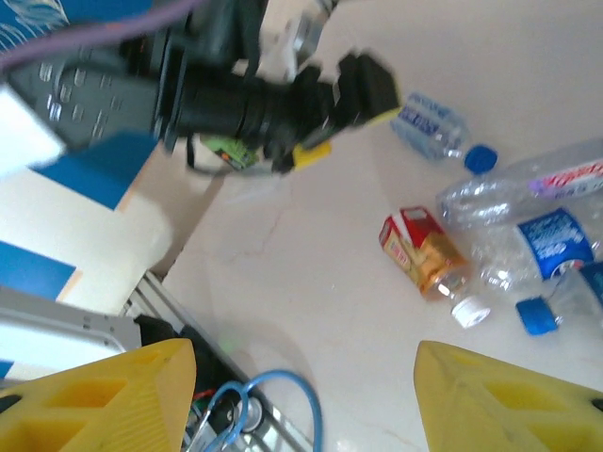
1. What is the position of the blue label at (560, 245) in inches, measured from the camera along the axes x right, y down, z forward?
(8.6, 0.6, 12.0)
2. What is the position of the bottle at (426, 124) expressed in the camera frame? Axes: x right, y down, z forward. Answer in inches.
(6.0, -4.8, 17.4)
